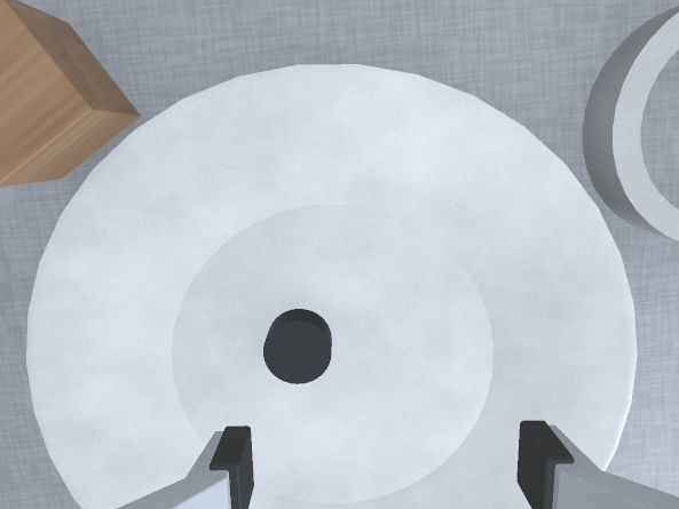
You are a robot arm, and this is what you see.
The scene depth at the block at (37, 96) is 0.167 m.
The estimated depth of the cap at (298, 347) from the camera is 0.213 m.
The distance between the lens and the plate at (355, 237) is 0.218 m.
Depth-wise, of the surface at (254, 463) and the surface at (108, 217), the nearer is the surface at (108, 217).
